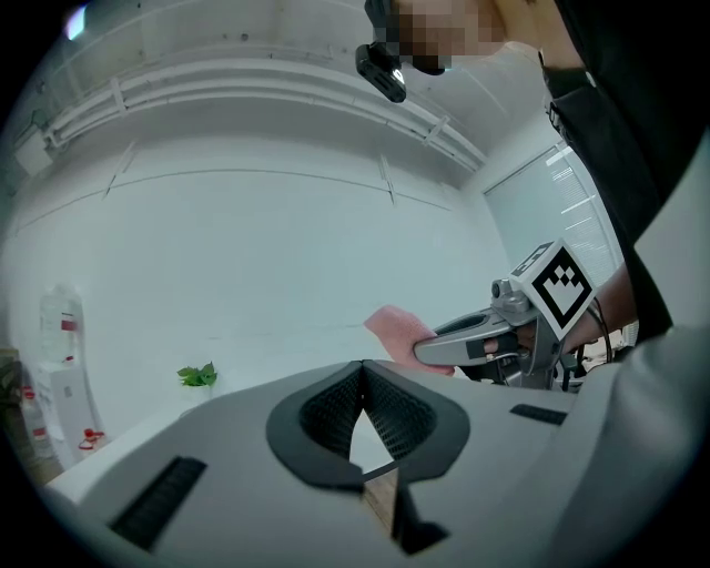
The point at (275, 333) appears at a camera distance of 0.776 m.
The nearer to the camera, of the point at (376, 145) and the point at (300, 341), is the point at (300, 341).
Straight-line distance, the point at (300, 341) to the point at (475, 200): 2.316 m.
As the crow flies, the point at (368, 199) to the point at (270, 296) is 0.940 m.
The distance from the point at (308, 189) to the point at (275, 333) is 0.905 m.
Looking through the camera, the point at (368, 199) is about 1.160 m away.
